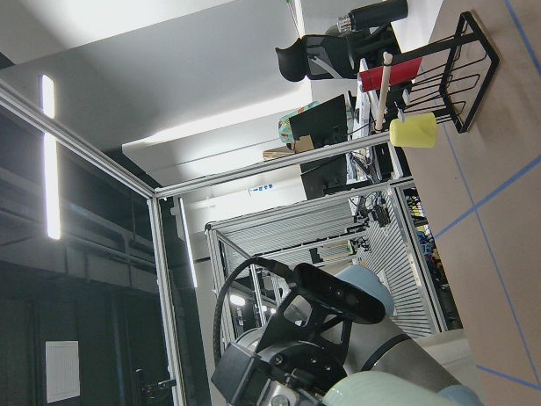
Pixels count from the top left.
more remote of point (445, 70) and point (274, 348) = point (445, 70)
camera distance point (421, 298) minus point (533, 32) = 124.8 cm
direct distance point (385, 249)–point (249, 400) = 226.7 cm
camera-to-point (464, 307) distance = 119.0 cm
point (385, 249) z-depth = 236.9 cm
point (249, 400) depth estimate = 21.4 cm
distance between point (421, 298) and point (533, 32) = 145.3 cm
